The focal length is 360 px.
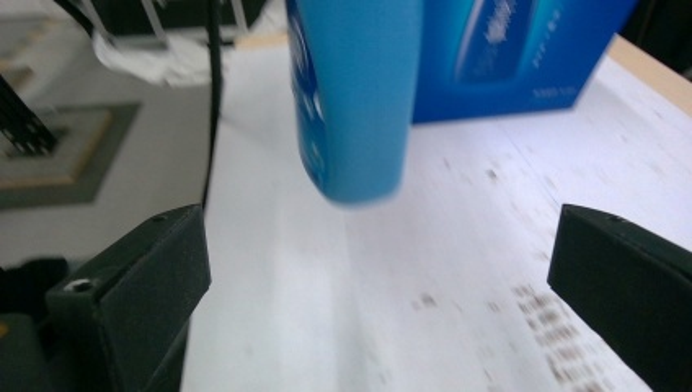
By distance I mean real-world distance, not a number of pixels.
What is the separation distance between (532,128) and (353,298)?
0.878ft

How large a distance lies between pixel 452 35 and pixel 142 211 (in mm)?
1151

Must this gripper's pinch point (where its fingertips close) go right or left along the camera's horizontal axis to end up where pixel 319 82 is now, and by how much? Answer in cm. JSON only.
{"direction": "left", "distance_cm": 1.8}

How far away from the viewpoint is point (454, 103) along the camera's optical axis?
0.361 metres

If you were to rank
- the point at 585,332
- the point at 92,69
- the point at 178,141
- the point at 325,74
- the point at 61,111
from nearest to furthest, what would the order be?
the point at 325,74 < the point at 585,332 < the point at 178,141 < the point at 61,111 < the point at 92,69

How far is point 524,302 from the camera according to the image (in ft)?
0.796

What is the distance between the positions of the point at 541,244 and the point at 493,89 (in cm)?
16.4

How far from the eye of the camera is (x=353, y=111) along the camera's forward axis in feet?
0.424

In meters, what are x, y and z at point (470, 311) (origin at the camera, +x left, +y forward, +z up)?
(-0.085, 0.240, -0.079)

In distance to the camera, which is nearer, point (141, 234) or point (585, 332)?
point (141, 234)

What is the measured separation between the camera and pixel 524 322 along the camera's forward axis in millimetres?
234

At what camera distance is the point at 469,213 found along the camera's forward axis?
11.66 inches

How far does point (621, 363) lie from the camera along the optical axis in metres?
0.216

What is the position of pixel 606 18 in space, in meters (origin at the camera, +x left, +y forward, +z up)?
(-0.232, 0.313, 0.157)

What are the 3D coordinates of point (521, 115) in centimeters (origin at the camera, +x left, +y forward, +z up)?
(-19.1, 38.4, 8.7)

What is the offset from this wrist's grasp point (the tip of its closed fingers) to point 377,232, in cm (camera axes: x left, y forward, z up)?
(-1.7, 17.2, -2.3)

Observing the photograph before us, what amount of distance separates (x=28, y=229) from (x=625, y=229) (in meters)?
1.491

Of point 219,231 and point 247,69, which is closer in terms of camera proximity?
point 219,231

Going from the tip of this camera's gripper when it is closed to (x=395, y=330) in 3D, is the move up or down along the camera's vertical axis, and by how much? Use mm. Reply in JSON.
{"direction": "down", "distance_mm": 82}

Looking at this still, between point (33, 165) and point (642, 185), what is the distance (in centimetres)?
169.8

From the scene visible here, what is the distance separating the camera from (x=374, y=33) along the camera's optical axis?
11.2 cm

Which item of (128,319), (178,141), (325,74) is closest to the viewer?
(128,319)

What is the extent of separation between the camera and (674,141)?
0.352 m

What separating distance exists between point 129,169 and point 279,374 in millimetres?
1319

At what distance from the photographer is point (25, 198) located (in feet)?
3.935

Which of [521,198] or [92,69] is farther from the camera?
[92,69]

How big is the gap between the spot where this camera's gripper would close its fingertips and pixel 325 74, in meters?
0.051
